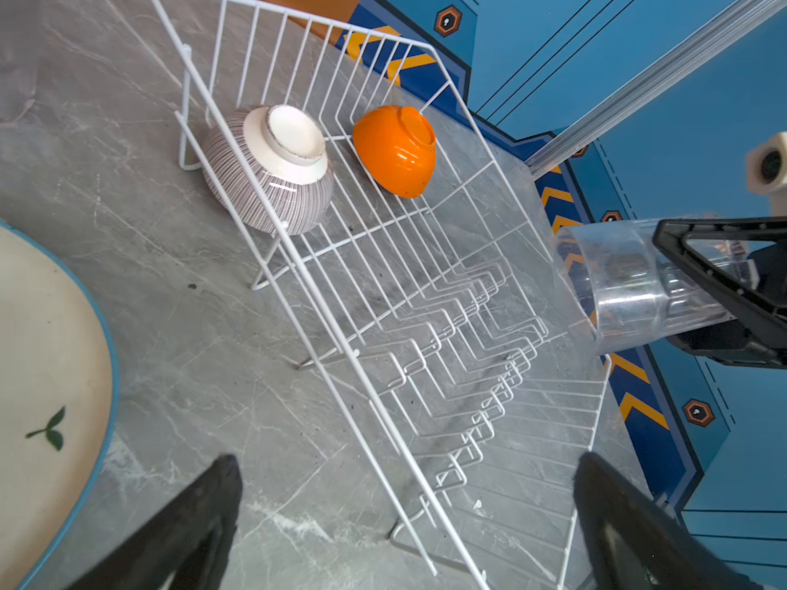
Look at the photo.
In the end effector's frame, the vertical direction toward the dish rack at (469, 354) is down.
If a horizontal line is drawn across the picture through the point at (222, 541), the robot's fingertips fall above it.
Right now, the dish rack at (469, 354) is 0.360 m from the gripper tips.
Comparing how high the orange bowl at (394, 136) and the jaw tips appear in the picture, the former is higher.
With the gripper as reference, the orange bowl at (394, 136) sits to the left.
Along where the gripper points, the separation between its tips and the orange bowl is 0.360 m.
